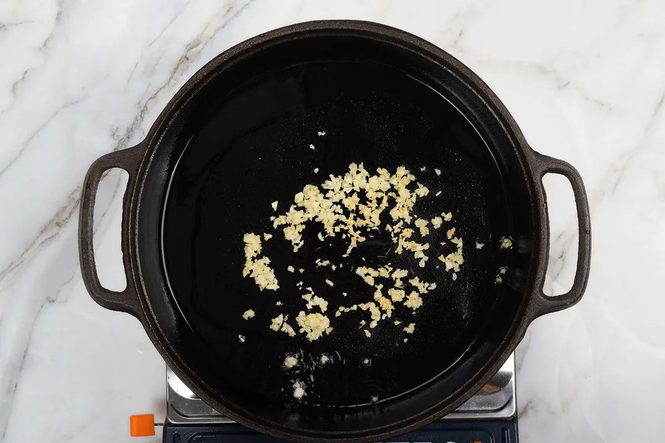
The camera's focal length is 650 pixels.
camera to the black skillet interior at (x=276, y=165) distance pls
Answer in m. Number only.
0.527
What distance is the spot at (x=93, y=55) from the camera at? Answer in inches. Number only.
21.9
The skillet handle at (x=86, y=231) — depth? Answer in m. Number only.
0.459
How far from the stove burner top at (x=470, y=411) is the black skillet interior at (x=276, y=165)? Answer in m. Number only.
0.248
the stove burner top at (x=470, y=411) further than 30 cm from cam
yes
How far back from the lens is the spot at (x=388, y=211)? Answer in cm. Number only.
52.5
